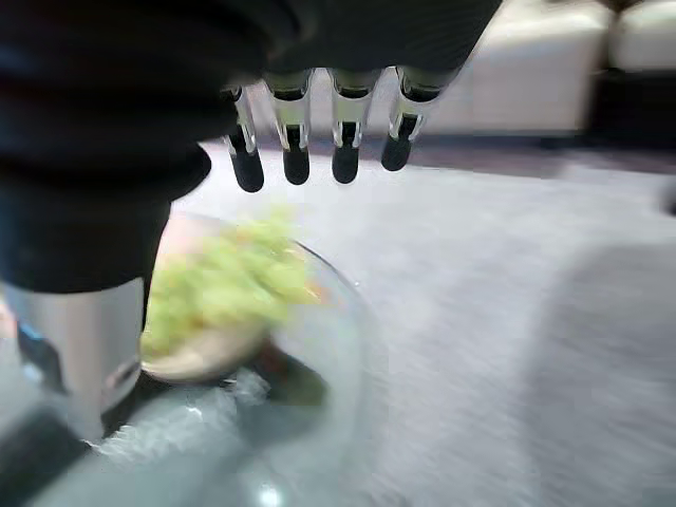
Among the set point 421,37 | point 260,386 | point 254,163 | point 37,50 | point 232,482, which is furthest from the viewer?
point 260,386

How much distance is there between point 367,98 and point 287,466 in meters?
0.257

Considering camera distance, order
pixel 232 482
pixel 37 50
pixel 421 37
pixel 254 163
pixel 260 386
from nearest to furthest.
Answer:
pixel 37 50, pixel 421 37, pixel 254 163, pixel 232 482, pixel 260 386

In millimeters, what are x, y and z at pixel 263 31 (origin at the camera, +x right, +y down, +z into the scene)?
(-9, -35, 49)

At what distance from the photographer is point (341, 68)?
70 mm

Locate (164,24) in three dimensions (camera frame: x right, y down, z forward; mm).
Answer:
(-20, -30, 41)

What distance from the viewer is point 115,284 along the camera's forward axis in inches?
2.50

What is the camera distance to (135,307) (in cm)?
7.3

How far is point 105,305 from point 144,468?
0.835ft

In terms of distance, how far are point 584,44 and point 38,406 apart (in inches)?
50.89

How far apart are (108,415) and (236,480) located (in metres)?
0.191

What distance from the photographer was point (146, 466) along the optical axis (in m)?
0.254

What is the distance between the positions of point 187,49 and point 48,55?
0.016 metres

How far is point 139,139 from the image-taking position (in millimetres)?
48

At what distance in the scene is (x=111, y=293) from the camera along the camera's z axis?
0.210 ft

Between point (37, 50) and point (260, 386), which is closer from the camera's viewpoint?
point (37, 50)

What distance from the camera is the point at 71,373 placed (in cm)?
7.3

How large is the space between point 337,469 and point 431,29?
0.296 m

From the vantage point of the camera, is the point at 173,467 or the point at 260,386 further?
the point at 260,386

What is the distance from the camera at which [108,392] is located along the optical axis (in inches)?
3.23

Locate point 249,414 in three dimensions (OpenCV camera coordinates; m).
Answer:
(-0.062, 0.121, 0.279)

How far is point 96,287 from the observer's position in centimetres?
6.1
